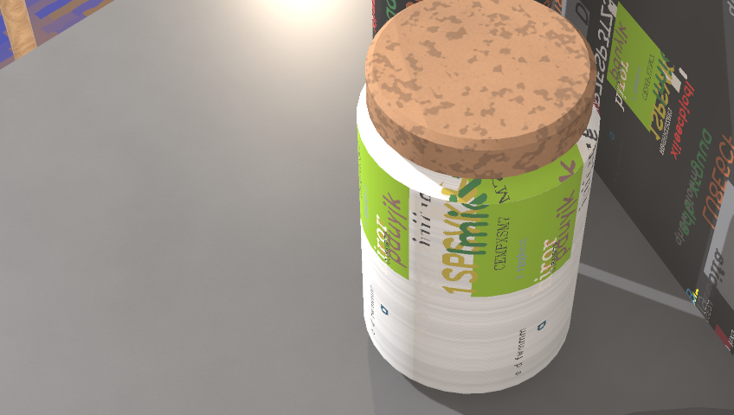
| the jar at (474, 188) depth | 37.0 cm. |
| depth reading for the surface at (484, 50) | 38.1 cm. |
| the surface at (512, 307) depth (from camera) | 40.8 cm. |
